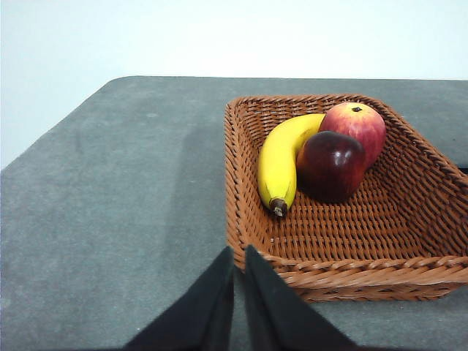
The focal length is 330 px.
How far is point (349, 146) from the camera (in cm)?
29.9
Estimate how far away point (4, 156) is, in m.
0.812
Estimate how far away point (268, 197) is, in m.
0.285
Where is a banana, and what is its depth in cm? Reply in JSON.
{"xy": [285, 140], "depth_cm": 35.2}
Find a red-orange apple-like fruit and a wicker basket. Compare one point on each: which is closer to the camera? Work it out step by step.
Red-orange apple-like fruit: at (355, 120), depth ≈ 33.5 cm
Wicker basket: at (392, 243), depth ≈ 27.9 cm
Compare the depths: 27.9 < 33.5
Closer to the camera: wicker basket
